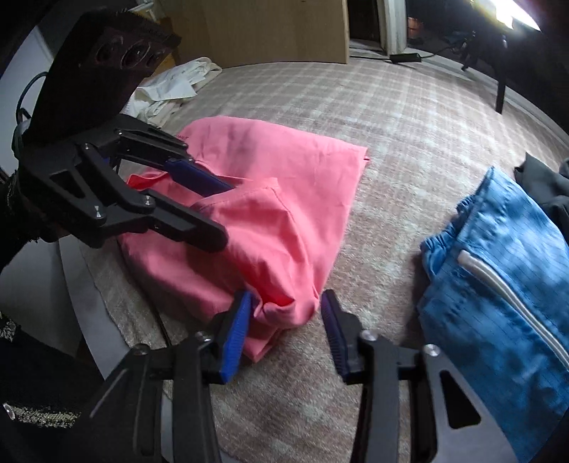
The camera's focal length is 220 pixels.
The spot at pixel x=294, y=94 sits 29.2 centimeters from the camera.
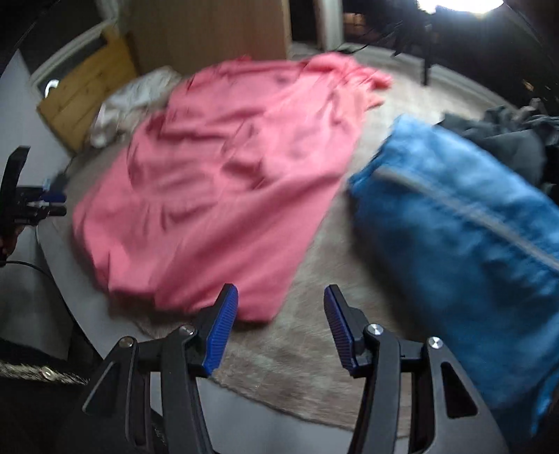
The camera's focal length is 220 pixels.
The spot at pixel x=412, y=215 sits 13.3 centimeters from the camera.
